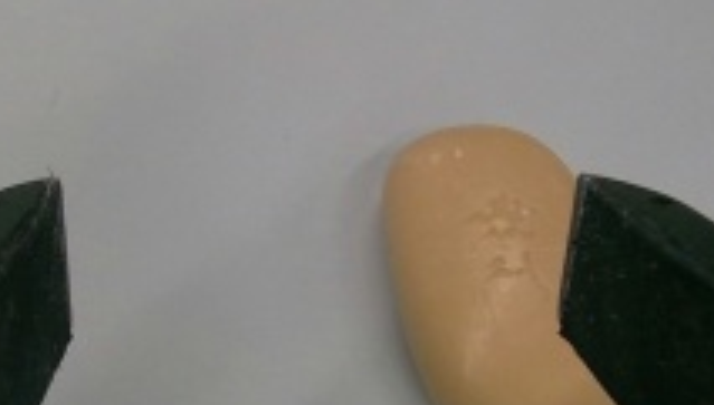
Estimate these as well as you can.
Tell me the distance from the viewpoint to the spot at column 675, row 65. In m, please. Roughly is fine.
The spot at column 675, row 65 sits about 0.26 m away.
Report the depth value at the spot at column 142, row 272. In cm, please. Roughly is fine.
Its depth is about 21 cm.
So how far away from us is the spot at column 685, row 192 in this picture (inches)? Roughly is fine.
The depth is 9 in.
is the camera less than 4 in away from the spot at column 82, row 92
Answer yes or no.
no
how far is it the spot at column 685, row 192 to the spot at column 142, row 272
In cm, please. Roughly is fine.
About 16 cm apart.
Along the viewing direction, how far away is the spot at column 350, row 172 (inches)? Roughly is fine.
I'd estimate 9 in.
